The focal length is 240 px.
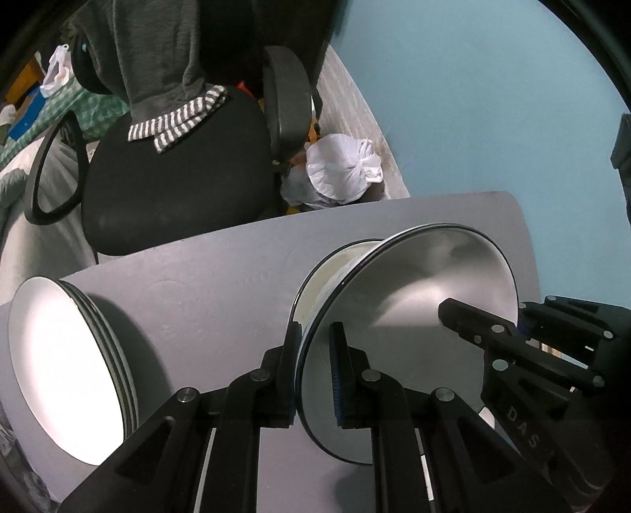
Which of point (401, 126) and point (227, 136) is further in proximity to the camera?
point (401, 126)

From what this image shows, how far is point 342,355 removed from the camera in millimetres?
92

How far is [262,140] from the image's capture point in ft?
1.47

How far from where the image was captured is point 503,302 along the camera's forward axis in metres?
0.10

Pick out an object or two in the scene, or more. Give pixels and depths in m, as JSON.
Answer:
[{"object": "grey table", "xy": [204, 300], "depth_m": 0.181}, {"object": "white plate", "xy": [413, 315], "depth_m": 0.134}, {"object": "black office chair", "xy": [177, 185], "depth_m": 0.408}]

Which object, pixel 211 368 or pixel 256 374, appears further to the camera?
pixel 211 368

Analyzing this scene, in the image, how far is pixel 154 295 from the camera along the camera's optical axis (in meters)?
0.17

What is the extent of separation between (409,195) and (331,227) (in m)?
0.45

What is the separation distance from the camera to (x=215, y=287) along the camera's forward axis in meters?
0.18

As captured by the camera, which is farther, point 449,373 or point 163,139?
point 163,139

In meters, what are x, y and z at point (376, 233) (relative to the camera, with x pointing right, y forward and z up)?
(0.056, 0.216, 0.030)

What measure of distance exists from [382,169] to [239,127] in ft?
1.33

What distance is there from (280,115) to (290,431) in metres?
0.37

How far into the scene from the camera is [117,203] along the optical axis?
37.5 centimetres

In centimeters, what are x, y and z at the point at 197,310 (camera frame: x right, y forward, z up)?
(-9.4, 17.9, -3.6)

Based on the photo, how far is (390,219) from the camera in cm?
22.1

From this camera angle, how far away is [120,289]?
0.545 feet

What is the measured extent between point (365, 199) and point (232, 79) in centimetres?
58.3
